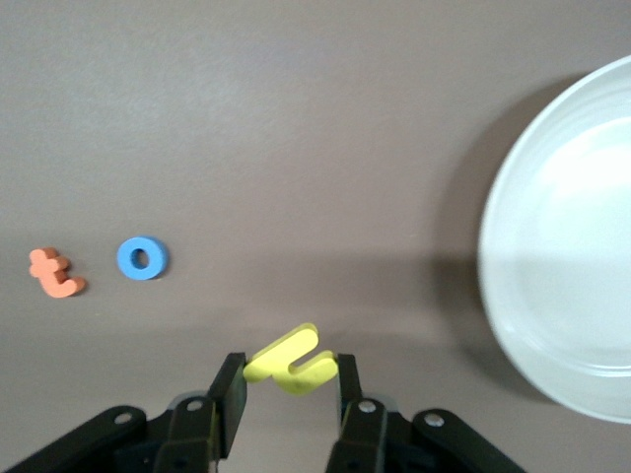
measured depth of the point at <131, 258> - 212 millimeters
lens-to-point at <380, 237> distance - 218 millimeters
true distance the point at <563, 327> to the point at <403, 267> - 102 millimeters
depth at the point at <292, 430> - 233 millimeters
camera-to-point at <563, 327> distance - 224 millimeters
